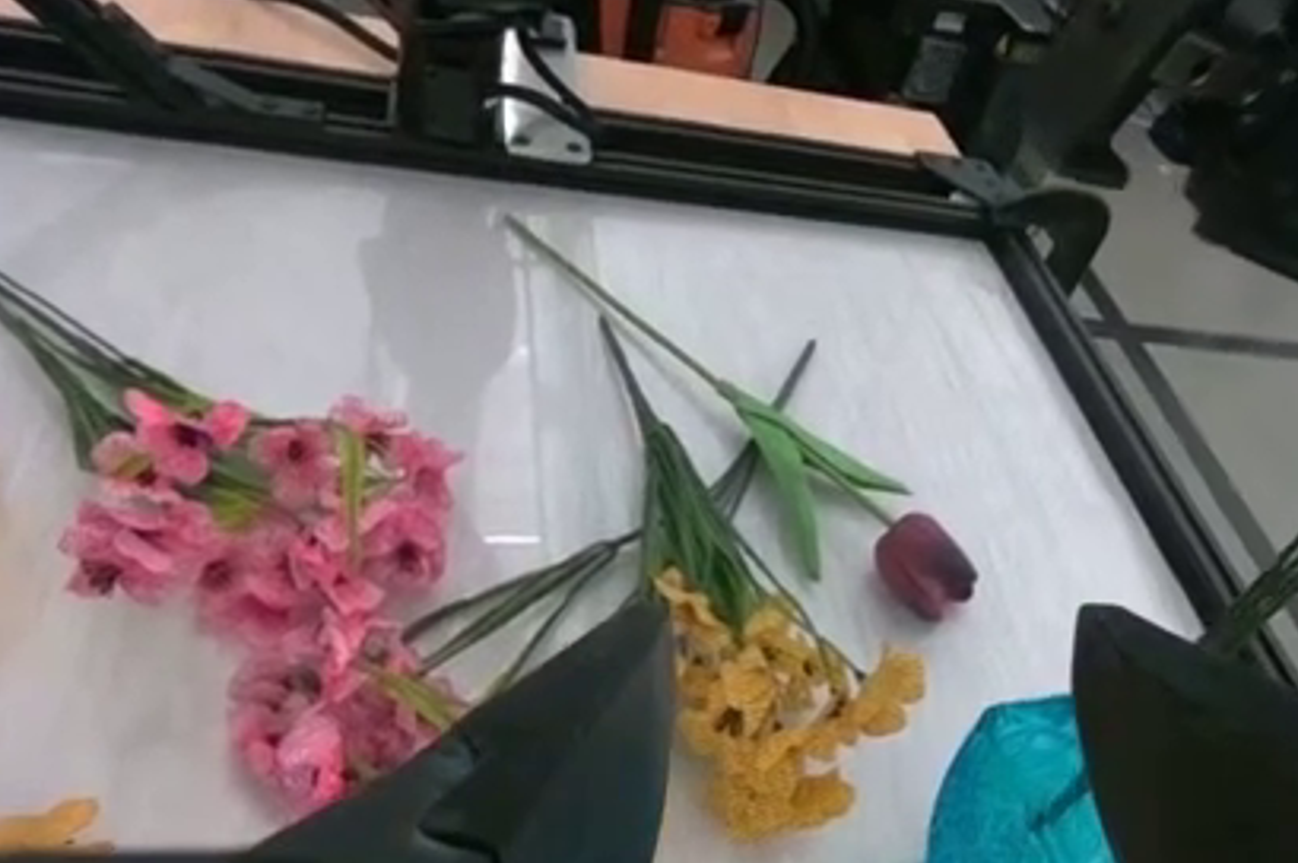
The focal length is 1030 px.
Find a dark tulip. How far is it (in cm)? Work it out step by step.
Position in the image: (921, 563)
Edges: (889, 527), (954, 605)
Span in the image = √((954 - 889)² + (605 - 527)²) = 102 px
Actual span ≈ 4.4 cm
Distance = focal length · actual span / span in the image = 1030 · 4.4 / 102 = 44.4 cm
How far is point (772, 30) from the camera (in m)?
2.404
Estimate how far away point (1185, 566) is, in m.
0.518
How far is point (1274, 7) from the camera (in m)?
0.198
